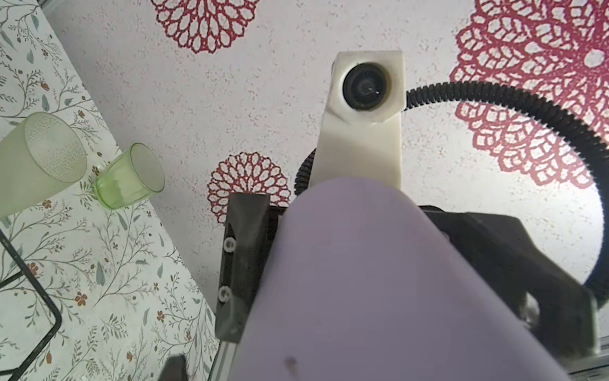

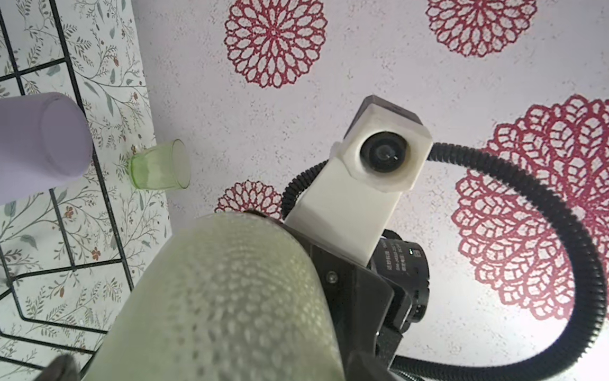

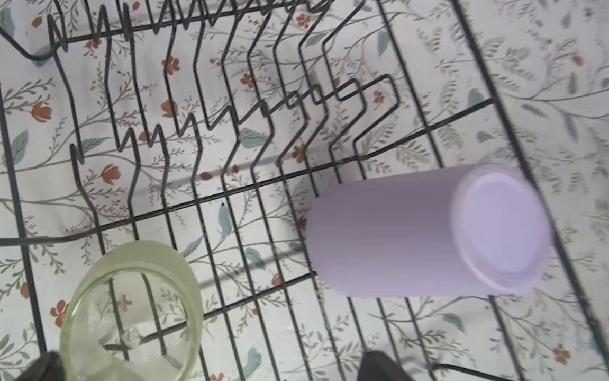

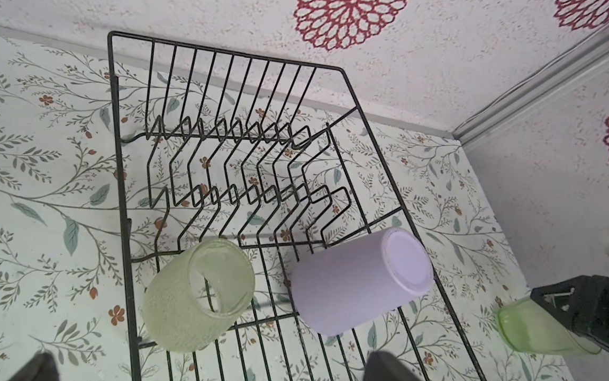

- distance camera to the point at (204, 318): 25 centimetres
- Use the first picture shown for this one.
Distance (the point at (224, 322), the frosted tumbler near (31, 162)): 27 centimetres
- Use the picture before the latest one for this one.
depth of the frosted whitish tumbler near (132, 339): 25 centimetres
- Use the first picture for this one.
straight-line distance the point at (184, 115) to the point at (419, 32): 44 centimetres
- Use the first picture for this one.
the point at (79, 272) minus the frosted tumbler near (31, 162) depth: 14 centimetres
